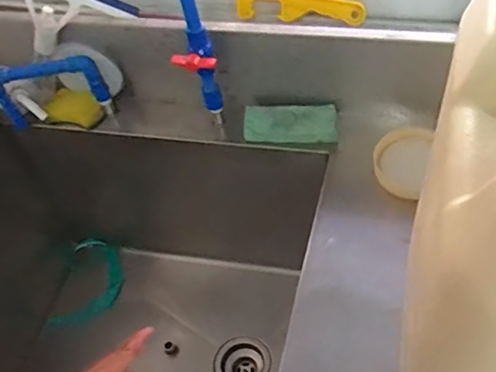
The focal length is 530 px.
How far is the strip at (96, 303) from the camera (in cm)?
116.5
